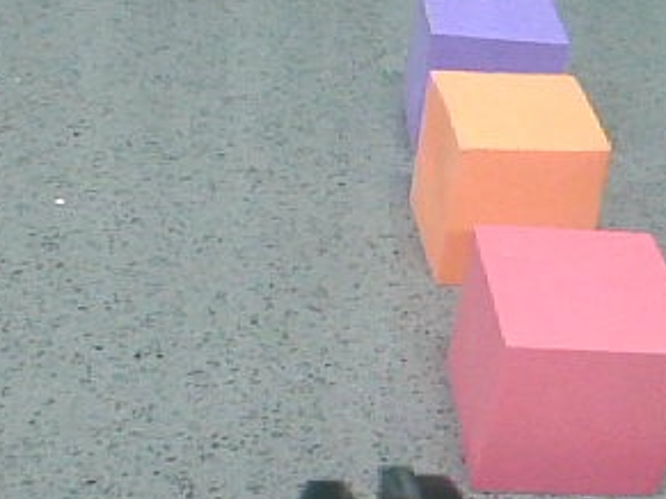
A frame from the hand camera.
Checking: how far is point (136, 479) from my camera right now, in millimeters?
338 mm

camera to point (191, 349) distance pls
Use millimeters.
388 mm

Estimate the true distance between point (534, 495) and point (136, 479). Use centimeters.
12.3 cm

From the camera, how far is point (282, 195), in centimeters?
47.3 cm

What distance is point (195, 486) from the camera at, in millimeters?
338 mm

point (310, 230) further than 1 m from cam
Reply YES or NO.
NO

